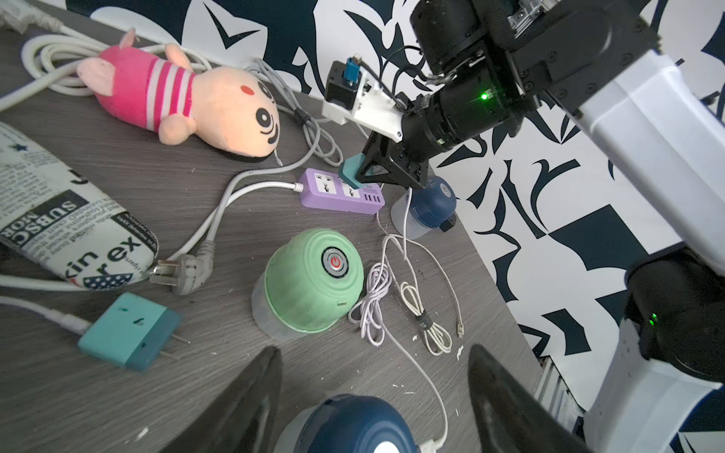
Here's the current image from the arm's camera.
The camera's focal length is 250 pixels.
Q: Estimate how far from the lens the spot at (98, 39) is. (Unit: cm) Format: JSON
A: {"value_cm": 31.4}
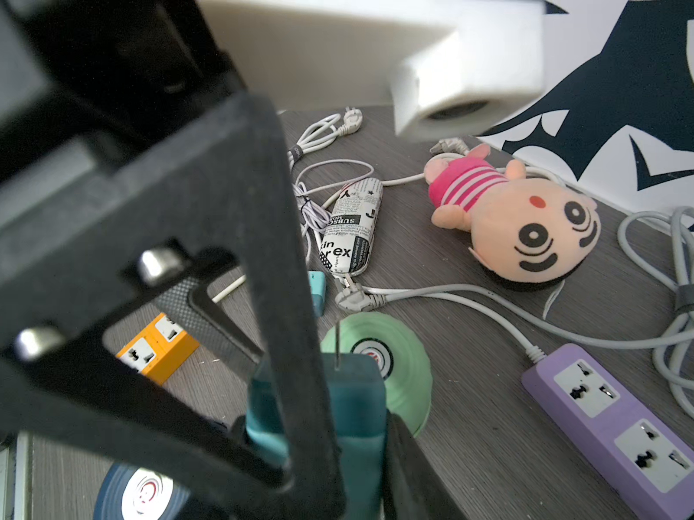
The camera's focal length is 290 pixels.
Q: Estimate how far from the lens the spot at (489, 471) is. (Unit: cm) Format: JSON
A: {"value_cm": 25.0}
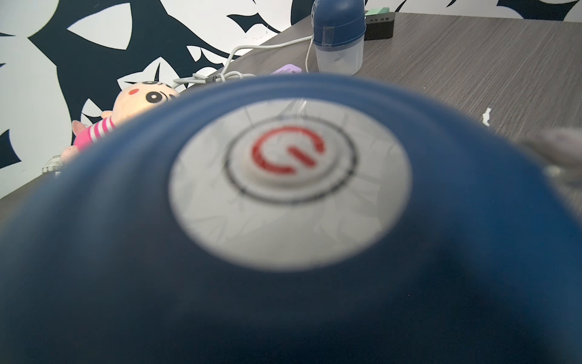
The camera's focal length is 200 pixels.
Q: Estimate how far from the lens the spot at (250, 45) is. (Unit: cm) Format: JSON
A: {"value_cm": 58.2}
